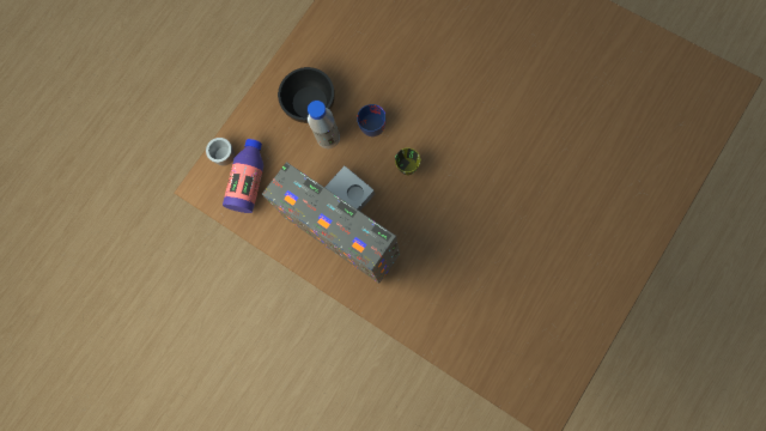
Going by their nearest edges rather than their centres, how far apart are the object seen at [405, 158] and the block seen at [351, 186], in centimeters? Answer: 5.9
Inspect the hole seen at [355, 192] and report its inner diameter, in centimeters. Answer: 3.1
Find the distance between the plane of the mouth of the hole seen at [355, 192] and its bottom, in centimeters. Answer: 1.5
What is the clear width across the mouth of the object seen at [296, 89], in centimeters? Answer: 9.7
